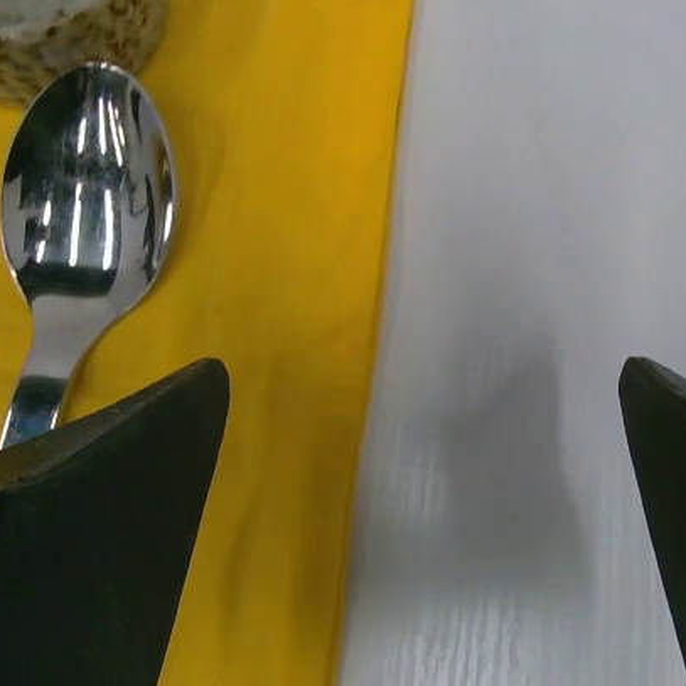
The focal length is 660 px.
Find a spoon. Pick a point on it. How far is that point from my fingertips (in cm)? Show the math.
Where the fingertips would meet: at (423, 377), depth ≈ 14.9 cm
Spoon: at (90, 184), depth ≈ 15.1 cm
Forward = object depth − fingertip depth = 15.1 − 14.9 = 0.2 cm
Right of the fingertips ≈ -7.7 cm
Down from the fingertips ≈ -4.4 cm
Distance = √(forward² + right² + down²) = √(0.2² + (-7.7)² + (-4.4)²) = 8.9 cm
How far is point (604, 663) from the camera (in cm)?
16.9
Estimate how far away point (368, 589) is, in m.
0.164
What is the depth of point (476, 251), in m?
0.186
